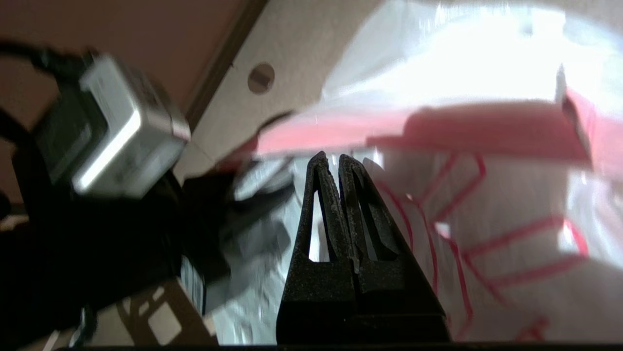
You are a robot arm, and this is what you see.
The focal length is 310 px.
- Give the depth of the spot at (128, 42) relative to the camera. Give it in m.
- About 0.471 metres.
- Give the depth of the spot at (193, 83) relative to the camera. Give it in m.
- About 0.599 metres.
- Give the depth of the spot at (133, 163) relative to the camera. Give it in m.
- About 0.120 metres.
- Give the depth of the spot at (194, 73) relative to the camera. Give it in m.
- About 0.589 metres.
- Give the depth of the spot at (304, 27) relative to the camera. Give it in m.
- About 0.556 metres.
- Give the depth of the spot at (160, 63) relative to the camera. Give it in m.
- About 0.529 metres.
